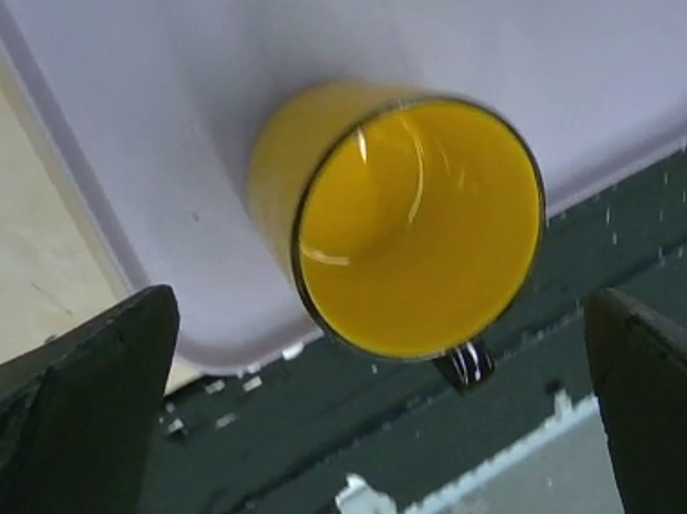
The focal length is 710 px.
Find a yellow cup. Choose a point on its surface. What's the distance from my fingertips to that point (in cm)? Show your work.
Where the fingertips would meet: pixel (381, 306), depth ≈ 14.9 cm
Yellow cup: pixel (397, 199), depth ≈ 30.0 cm
Ahead = object depth - fingertip depth = 30.0 - 14.9 = 15.1 cm
Right of the fingertips ≈ 0.8 cm
Down from the fingertips ≈ -2.5 cm
Total distance = √(ahead² + right² + down²) = √(15.1² + 0.8² + (-2.5)²) = 15.3 cm
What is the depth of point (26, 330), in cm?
27.0
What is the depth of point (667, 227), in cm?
37.7
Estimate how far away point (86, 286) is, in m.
0.275
